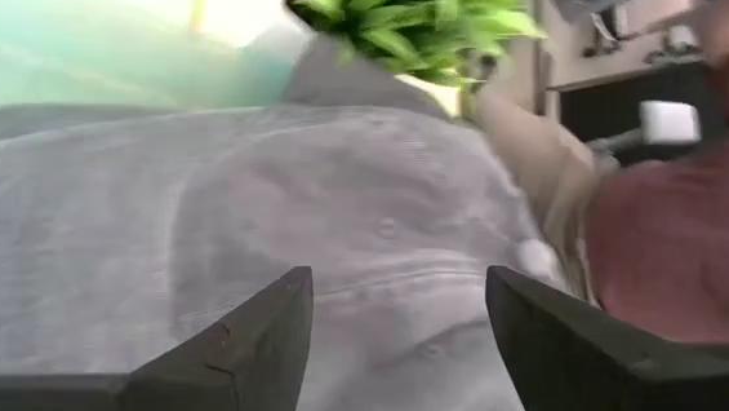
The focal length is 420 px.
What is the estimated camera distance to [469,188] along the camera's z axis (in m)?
0.17

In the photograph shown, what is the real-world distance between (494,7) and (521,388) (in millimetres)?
148

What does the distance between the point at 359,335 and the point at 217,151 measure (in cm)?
8.4

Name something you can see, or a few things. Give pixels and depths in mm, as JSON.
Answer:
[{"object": "grey hat", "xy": [325, 215], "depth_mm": 154}]

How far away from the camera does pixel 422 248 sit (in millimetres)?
160

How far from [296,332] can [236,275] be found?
5.9 centimetres

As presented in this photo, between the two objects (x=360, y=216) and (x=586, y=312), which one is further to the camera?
(x=360, y=216)

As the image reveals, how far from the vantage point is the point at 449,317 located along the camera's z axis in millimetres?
152

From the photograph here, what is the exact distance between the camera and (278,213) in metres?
0.15

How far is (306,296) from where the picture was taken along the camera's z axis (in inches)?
3.80

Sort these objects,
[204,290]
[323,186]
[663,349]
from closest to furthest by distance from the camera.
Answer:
[663,349] → [204,290] → [323,186]

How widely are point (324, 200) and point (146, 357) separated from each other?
7.6 centimetres

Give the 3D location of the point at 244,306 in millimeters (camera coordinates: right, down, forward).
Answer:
(-24, 20, 81)

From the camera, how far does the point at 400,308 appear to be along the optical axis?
0.15 metres

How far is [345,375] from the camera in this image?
0.474 ft

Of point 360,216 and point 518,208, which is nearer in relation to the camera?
point 360,216

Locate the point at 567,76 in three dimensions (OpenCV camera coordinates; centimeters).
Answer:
(109.9, -69.8, 228.0)

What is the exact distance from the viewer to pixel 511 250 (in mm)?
176
